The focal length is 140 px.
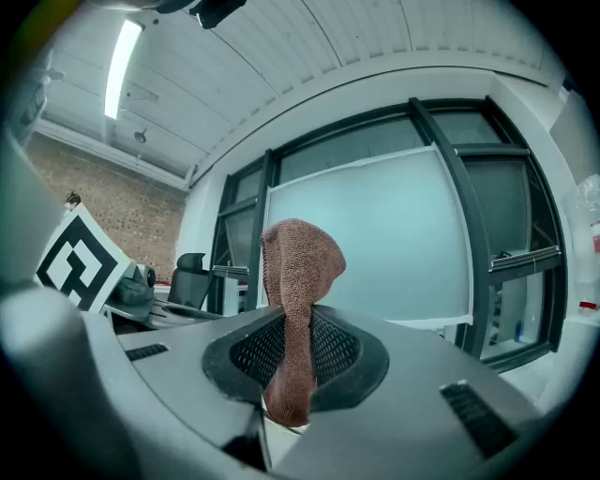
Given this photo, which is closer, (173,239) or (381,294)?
(381,294)

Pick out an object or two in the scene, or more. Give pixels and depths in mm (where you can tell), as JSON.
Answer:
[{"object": "window pane", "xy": [384, 245]}, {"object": "cloth", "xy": [296, 301], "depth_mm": 93}]

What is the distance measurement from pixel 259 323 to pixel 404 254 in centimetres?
98.6

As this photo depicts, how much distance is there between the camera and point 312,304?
9.5 cm

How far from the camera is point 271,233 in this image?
12.4 centimetres

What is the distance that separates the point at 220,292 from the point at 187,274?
938 millimetres

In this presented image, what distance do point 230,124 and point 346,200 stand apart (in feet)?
5.87

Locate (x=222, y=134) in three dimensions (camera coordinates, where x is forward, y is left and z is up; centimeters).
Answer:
(157.1, 108.1, 144.8)

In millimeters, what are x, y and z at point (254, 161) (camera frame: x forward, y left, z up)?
(1809, 644, 1081)

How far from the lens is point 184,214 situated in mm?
2269

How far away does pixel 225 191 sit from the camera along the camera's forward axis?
2.02 meters

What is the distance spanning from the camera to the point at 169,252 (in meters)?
2.04

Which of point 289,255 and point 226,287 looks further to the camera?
point 226,287

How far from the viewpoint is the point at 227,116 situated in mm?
1337

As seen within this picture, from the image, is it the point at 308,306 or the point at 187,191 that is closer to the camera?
the point at 308,306

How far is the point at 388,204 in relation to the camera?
2.907ft

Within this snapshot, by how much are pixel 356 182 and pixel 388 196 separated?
0.906 feet

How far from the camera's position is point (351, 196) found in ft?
3.44
